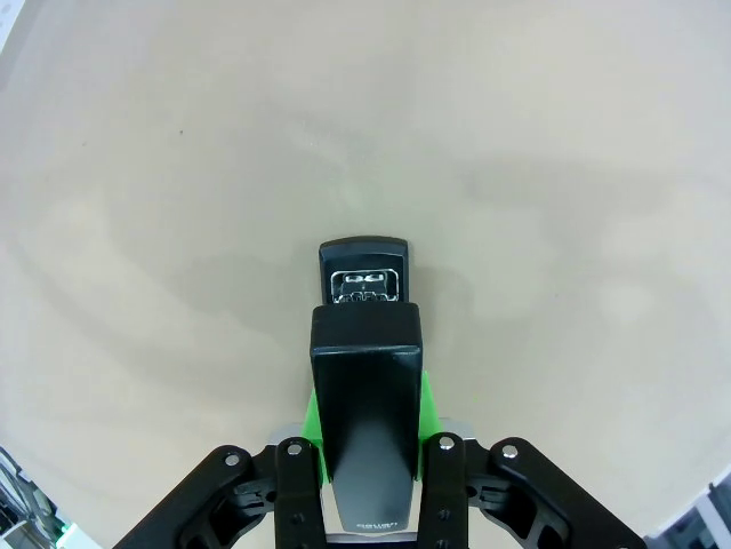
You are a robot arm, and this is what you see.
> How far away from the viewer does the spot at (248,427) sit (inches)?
It's roughly 7.5 in from the lens.
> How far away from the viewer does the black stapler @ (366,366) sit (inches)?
It's roughly 3.5 in from the lens.
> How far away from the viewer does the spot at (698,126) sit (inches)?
It's roughly 4.5 in from the lens.
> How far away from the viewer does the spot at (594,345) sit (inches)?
It's roughly 5.9 in from the lens.
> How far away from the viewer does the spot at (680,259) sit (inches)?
It's roughly 5.2 in from the lens.
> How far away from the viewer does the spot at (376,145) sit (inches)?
It's roughly 5.6 in from the lens.
